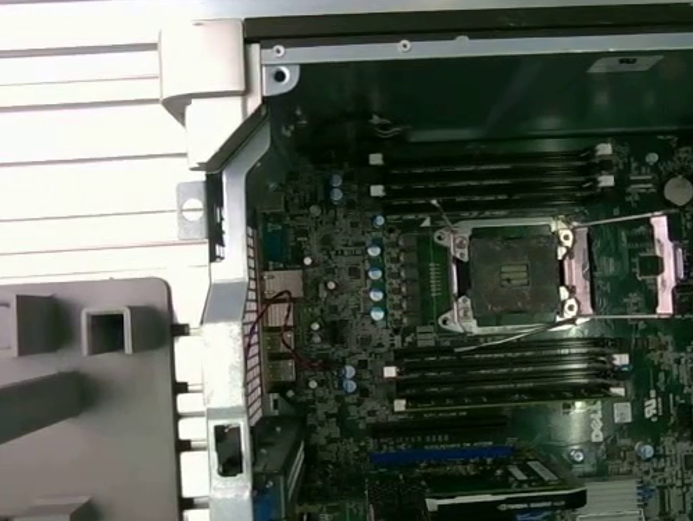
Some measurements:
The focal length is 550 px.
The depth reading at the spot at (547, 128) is 353 millimetres.
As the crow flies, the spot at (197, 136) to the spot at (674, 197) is 307 millimetres.
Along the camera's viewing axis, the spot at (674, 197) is 358 millimetres out.
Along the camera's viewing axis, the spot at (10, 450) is 371 millimetres out.
